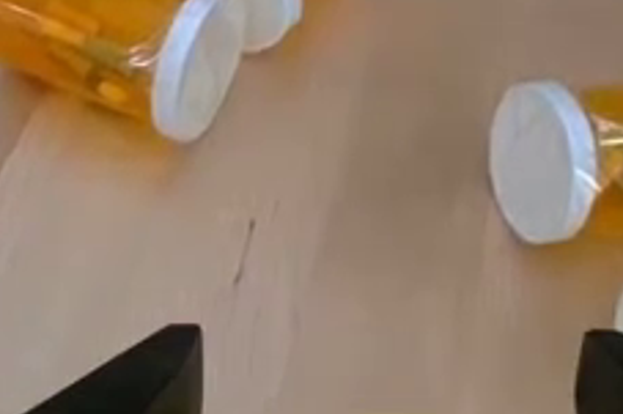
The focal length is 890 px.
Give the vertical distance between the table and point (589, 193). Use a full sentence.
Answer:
Relative to the table, the height of point (589, 193) is 3.4 centimetres.
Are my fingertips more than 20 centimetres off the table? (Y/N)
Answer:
N
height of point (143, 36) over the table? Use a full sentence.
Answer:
Point (143, 36) is 3.6 centimetres above the table.
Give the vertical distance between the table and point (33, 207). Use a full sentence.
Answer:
Relative to the table, the height of point (33, 207) is 0.0 centimetres.
